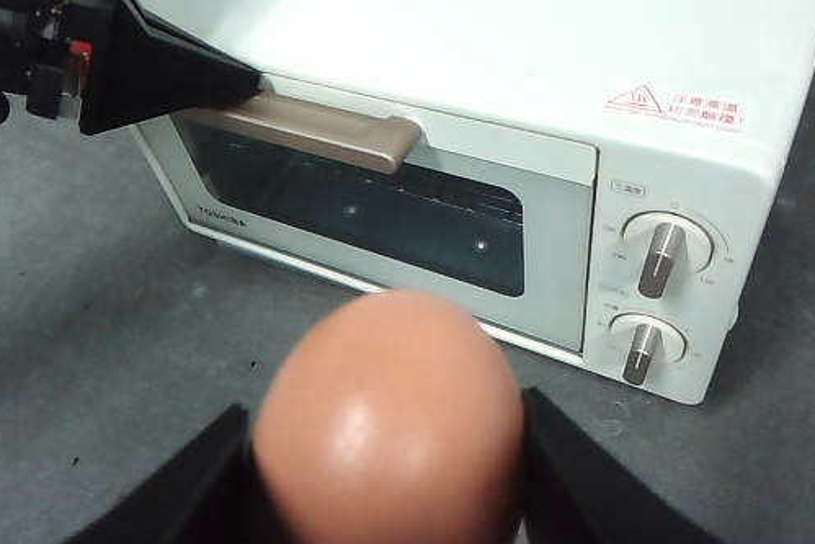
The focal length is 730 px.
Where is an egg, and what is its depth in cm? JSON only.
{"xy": [387, 435], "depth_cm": 9.2}
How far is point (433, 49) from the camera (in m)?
0.34
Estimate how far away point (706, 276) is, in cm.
31.7
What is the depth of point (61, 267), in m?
0.57
